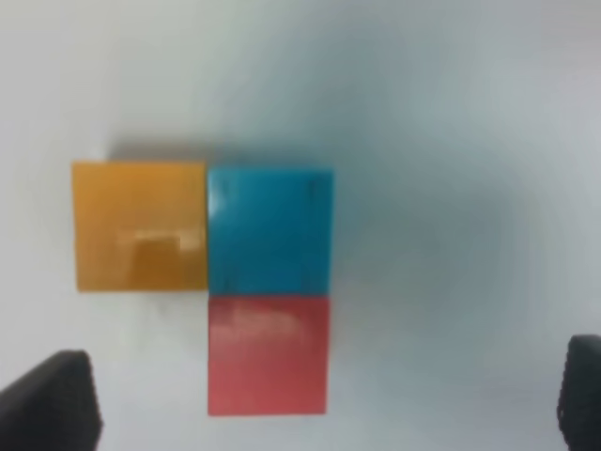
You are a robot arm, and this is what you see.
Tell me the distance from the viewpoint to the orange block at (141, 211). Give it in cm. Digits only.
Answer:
18.6
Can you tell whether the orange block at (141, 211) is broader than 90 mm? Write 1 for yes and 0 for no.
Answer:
0
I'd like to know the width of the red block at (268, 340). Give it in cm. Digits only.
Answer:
3.9
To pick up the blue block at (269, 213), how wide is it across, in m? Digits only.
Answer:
0.040
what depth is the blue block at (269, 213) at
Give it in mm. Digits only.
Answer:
186
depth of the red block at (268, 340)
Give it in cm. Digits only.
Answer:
19.1
